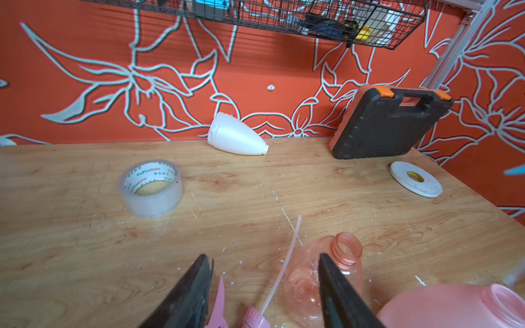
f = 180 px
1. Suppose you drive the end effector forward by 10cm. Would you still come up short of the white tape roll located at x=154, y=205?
Yep
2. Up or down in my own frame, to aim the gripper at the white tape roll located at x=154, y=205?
Shift down.
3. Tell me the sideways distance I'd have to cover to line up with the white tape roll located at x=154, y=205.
Something like 17.9cm to the left.
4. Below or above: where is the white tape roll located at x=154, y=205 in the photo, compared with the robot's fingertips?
In the photo, the white tape roll located at x=154, y=205 is above the robot's fingertips.
